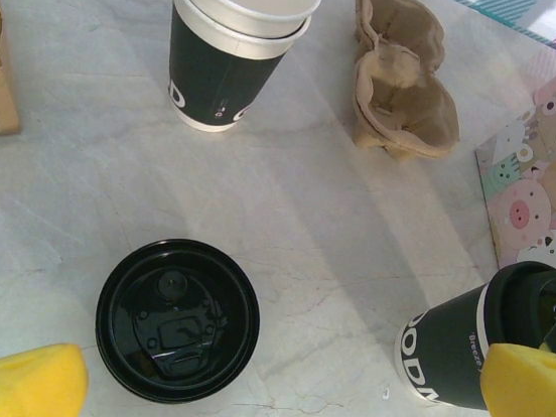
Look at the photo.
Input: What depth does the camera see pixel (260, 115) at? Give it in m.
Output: Estimated at 0.346 m.
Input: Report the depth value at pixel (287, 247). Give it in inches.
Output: That's 11.9 in.
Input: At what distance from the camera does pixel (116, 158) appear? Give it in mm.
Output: Looks like 280 mm.
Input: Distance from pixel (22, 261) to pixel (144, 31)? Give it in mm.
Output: ~214 mm
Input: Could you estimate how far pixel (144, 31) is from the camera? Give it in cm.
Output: Looks like 33.8 cm.
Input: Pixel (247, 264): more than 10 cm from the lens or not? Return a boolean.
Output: true
